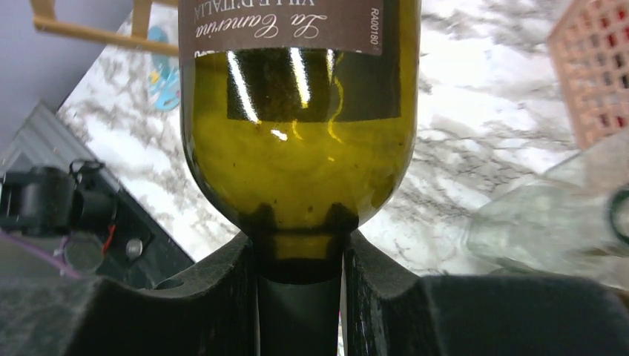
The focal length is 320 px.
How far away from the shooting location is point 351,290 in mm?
91

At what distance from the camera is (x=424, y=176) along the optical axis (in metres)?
0.394

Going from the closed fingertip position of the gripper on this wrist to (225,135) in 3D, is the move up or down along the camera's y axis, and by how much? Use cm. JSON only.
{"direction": "up", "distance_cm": 3.1}

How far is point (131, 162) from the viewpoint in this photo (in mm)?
525

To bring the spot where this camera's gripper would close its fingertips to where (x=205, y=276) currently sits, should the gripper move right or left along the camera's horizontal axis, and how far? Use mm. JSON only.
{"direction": "left", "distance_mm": 22}

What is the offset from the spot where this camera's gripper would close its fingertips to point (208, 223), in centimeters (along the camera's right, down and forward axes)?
(-15.1, 4.4, 31.5)

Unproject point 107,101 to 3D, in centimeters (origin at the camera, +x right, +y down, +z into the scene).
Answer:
(-37.1, -14.0, 56.7)

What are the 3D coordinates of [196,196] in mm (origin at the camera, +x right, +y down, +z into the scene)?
(-179, 24, 479)

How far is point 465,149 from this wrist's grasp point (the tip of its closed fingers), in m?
0.306

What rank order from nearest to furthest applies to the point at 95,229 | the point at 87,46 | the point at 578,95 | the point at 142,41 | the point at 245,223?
the point at 245,223
the point at 578,95
the point at 142,41
the point at 95,229
the point at 87,46

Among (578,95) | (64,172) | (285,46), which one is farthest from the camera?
(64,172)

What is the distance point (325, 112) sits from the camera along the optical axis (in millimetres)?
78

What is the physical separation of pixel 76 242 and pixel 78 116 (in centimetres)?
23.0

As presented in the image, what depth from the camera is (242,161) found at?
0.086 metres

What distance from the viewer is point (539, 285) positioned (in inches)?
1.33

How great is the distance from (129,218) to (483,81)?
54.1cm

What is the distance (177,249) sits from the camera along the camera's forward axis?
18.51 inches

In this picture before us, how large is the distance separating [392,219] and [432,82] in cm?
18.5

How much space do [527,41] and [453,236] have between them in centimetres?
25.8

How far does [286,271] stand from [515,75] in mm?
410

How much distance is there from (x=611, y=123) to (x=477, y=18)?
0.675 feet

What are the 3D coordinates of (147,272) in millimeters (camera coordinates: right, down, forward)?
(-250, 137, 474)

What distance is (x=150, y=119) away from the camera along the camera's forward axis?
0.531 m

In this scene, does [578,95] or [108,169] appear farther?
[108,169]

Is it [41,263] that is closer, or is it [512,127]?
[512,127]

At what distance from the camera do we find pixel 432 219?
0.382 metres
